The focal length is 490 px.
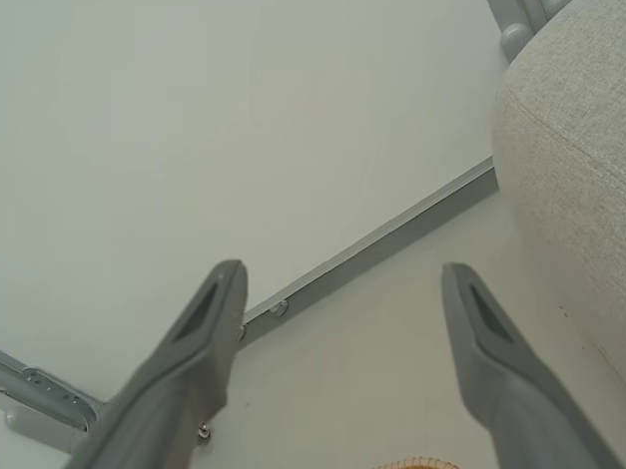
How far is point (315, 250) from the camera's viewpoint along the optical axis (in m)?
0.841

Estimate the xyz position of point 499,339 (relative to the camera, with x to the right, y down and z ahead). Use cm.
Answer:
(3.2, 1.8, 8.2)

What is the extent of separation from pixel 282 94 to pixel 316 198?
0.560 ft

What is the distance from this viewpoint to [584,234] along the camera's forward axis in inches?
11.62

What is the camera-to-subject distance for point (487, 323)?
8.7 cm

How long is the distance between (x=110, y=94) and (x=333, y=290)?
503 millimetres

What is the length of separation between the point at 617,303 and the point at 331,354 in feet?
1.925

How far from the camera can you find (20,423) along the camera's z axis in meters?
0.805

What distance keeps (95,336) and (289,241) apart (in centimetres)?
41.7

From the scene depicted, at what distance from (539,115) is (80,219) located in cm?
67.7

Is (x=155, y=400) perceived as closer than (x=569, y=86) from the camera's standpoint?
Yes

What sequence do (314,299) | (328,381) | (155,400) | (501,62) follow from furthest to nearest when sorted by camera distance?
(314,299) > (328,381) > (501,62) > (155,400)

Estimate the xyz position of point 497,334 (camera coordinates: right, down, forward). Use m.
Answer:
(0.033, 0.018, 0.084)

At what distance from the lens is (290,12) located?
2.095ft

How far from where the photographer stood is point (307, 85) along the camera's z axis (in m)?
0.689

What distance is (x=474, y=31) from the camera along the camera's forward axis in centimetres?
66.7

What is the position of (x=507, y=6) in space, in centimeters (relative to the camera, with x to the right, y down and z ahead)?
(25.5, -30.0, 65.4)

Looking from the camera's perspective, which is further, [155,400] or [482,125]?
[482,125]

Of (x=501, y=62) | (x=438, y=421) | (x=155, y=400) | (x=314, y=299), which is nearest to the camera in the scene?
(x=155, y=400)

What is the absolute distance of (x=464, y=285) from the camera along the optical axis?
0.318ft

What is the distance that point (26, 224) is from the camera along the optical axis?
2.522 ft

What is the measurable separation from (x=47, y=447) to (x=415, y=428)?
0.655 meters

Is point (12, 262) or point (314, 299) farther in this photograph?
point (314, 299)
